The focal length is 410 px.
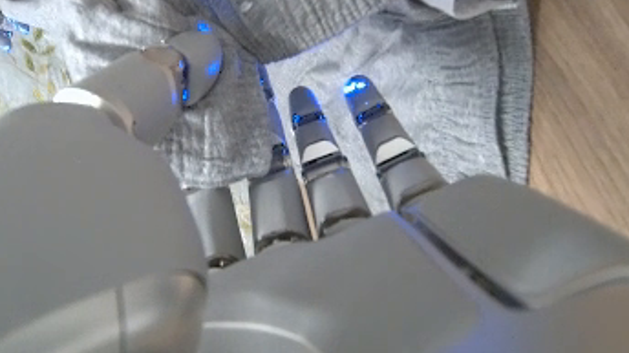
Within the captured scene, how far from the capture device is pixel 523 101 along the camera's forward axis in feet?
0.70

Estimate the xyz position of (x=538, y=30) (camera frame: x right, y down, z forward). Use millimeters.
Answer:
(99, -63, 208)

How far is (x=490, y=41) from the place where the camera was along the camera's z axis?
0.658 feet

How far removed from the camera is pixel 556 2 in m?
0.20

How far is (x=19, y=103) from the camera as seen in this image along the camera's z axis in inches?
25.68

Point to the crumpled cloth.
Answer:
(388, 6)

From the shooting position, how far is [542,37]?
207mm

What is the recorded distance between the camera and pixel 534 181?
0.759 feet

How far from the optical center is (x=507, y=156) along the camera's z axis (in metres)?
0.23

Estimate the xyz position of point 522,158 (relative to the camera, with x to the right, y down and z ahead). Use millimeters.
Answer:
(98, -9, 224)

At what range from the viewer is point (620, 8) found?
17.9 cm
